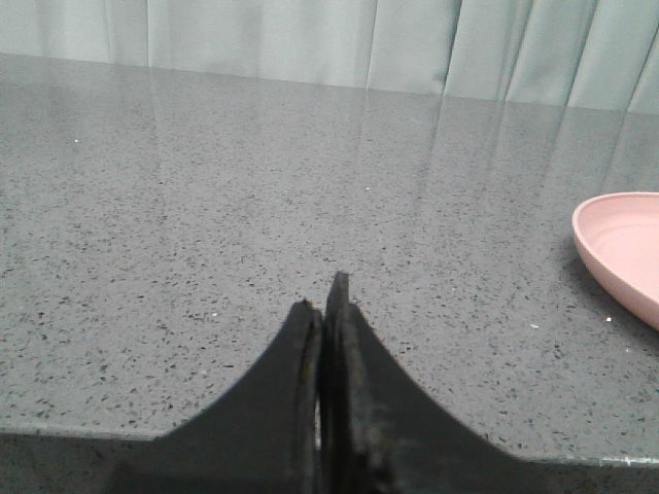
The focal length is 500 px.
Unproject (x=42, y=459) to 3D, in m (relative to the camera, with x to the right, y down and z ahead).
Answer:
(-0.100, 0.082, 0.177)

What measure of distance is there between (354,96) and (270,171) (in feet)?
1.050

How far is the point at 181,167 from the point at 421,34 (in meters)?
0.456

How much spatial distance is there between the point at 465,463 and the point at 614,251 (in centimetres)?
31.9

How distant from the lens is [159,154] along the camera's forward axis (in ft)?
1.394

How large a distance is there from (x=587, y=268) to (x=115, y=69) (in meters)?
0.650

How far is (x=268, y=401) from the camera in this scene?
0.074 metres

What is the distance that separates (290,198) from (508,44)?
0.511 metres

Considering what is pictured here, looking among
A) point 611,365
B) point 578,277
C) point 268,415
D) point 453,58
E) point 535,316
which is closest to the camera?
point 268,415

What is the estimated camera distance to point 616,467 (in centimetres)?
18.6

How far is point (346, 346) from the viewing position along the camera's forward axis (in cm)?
9.6

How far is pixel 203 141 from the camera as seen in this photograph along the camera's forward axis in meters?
0.465

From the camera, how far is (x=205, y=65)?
0.736 metres

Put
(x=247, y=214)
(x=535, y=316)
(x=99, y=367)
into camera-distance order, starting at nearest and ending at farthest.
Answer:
(x=99, y=367) → (x=535, y=316) → (x=247, y=214)

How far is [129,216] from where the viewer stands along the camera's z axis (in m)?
0.321

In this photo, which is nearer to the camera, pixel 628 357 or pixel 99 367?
pixel 99 367

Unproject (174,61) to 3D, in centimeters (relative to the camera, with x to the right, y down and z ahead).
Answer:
(-22.5, -23.5, 73.3)

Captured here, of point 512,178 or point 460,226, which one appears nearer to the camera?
point 460,226

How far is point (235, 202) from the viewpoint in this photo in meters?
0.355

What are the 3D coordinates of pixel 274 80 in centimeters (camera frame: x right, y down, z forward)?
(-8.1, -20.8, 73.5)

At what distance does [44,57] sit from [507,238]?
700 millimetres

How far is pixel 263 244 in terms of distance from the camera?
305mm

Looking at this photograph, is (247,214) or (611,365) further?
(247,214)
